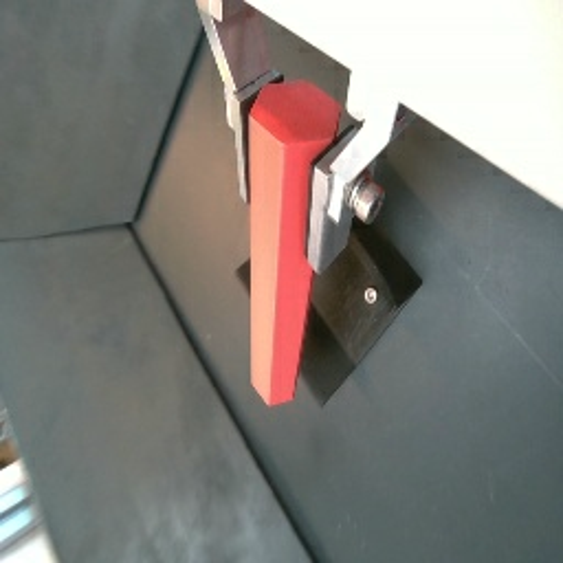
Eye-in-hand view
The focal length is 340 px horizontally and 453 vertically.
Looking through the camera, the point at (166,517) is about 36 centimeters away.
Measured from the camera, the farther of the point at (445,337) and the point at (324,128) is the point at (445,337).
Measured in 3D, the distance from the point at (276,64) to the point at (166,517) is 36 centimeters.
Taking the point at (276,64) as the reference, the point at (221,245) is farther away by 6 centimeters.
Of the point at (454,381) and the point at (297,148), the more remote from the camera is the point at (454,381).
